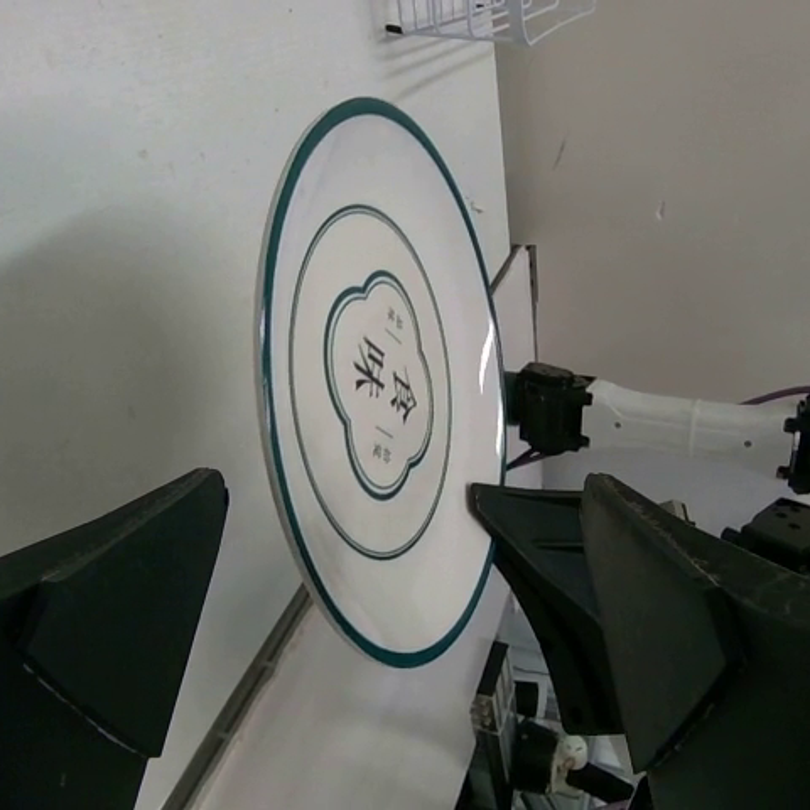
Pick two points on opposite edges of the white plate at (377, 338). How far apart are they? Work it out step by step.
True size ~ 16.4 cm
Edges: (366, 100), (393, 666)
Size in pixels = sqrt((393 - 366)**2 + (666 - 100)**2) = 567 px
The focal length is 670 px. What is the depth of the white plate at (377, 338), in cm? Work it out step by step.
Depth = focal length * true size / size in pixels = 670 * 16.4 / 567 = 19.4 cm
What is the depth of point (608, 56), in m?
0.776
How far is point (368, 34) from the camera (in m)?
0.488
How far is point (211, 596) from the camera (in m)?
0.386
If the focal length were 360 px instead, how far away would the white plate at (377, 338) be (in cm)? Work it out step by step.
Depth = focal length * true size / size in pixels = 360 * 16.4 / 567 = 10.4 cm
